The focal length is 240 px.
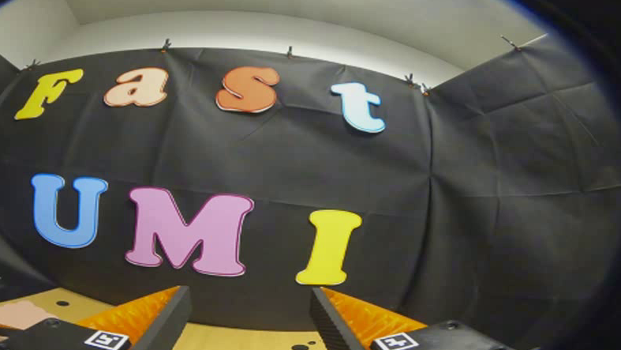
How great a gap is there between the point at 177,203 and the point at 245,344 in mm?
563

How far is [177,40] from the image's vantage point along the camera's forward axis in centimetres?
69.8

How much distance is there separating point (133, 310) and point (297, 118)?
2.411ft

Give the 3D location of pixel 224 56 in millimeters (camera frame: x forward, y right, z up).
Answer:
(745, -277, 523)

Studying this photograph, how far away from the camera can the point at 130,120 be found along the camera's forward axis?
59.7 cm

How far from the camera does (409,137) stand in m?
0.870

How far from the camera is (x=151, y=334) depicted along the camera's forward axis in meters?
0.057

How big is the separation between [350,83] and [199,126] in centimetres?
58.2

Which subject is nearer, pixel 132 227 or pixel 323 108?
pixel 132 227

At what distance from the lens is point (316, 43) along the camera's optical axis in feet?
3.100

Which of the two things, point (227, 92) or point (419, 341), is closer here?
point (419, 341)

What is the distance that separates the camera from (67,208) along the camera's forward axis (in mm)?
452

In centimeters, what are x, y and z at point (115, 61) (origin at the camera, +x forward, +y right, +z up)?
(53.5, -64.3, 53.5)

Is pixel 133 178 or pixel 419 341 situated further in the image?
pixel 133 178

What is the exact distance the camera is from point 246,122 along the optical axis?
70.7 cm

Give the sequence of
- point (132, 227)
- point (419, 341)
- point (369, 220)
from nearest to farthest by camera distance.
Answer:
1. point (419, 341)
2. point (132, 227)
3. point (369, 220)

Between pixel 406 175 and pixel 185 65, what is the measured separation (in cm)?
92.3

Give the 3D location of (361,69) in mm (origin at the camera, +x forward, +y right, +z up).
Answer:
(888, 244, 506)

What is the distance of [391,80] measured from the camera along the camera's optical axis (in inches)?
36.34

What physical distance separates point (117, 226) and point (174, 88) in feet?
1.823

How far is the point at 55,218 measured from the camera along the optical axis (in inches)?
16.44

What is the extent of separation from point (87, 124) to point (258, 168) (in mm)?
615

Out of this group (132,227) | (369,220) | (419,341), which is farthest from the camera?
(369,220)
